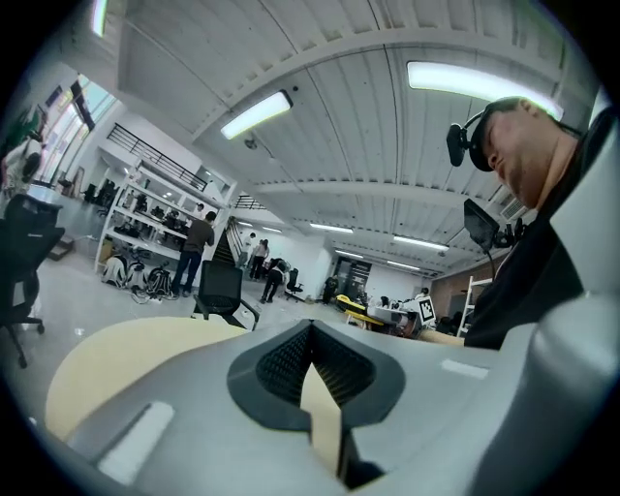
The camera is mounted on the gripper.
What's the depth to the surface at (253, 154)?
approx. 244.0 centimeters
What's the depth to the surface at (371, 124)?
approx. 127.7 centimeters
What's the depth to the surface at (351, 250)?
approx. 493.2 centimeters
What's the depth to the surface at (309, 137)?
approx. 175.5 centimeters
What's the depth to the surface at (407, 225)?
approx. 301.1 centimeters
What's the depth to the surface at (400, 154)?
approx. 148.9 centimeters
